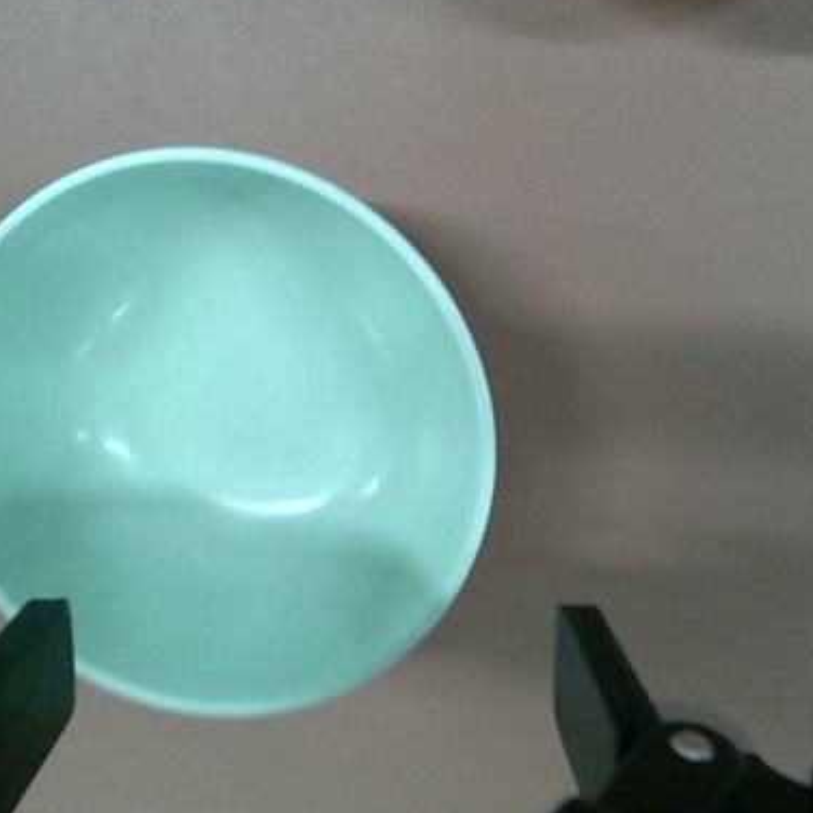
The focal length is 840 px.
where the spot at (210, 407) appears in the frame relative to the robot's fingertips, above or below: above
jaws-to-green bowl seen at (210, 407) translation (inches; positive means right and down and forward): (-1, -1, 3)
